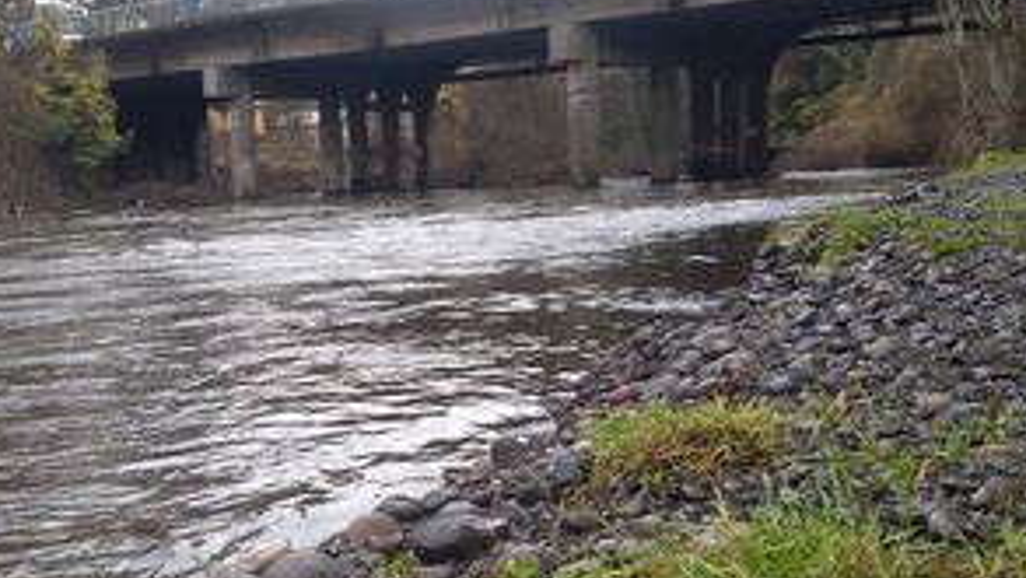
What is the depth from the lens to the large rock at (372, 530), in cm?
374.2
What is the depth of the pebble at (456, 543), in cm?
346.9
